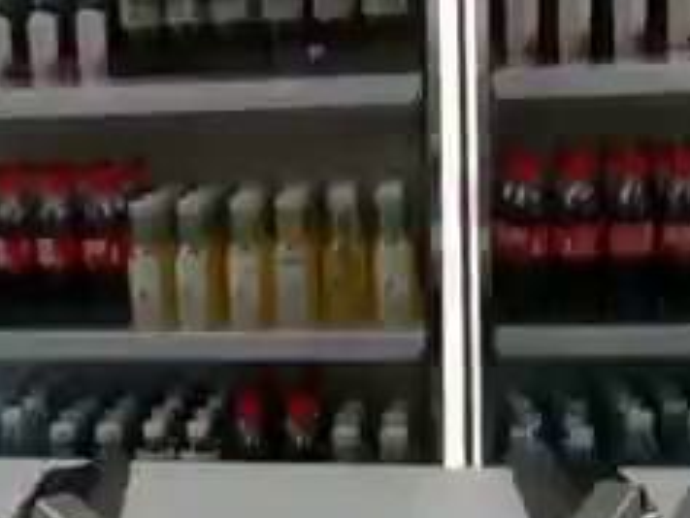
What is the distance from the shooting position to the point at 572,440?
135.7 centimetres

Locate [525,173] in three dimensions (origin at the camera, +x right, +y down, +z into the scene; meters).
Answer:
(0.252, -0.121, 1.376)

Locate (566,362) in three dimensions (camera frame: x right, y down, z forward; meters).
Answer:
(0.350, 0.164, 1.552)

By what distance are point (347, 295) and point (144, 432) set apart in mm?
375

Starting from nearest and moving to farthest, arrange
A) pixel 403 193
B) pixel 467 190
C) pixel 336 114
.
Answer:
pixel 467 190
pixel 403 193
pixel 336 114

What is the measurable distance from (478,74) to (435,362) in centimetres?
38.0

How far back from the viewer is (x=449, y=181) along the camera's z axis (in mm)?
1238

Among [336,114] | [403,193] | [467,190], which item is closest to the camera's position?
[467,190]

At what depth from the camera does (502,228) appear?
4.427ft

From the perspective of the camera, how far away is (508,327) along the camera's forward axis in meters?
1.33

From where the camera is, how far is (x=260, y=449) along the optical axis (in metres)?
1.40

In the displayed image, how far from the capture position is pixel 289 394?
1474 millimetres

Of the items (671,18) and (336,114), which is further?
(336,114)

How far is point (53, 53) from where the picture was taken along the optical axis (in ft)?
4.69

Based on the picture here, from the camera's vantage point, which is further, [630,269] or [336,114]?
[336,114]

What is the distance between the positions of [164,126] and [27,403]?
0.54 meters

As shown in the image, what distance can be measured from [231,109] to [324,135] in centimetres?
36.8

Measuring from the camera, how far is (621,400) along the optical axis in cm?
143.0

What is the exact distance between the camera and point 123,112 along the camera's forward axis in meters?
1.38

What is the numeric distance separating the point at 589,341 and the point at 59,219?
0.79 metres

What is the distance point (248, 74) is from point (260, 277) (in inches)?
12.07

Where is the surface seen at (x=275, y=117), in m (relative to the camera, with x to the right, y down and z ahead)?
(-0.125, -0.248, 1.701)
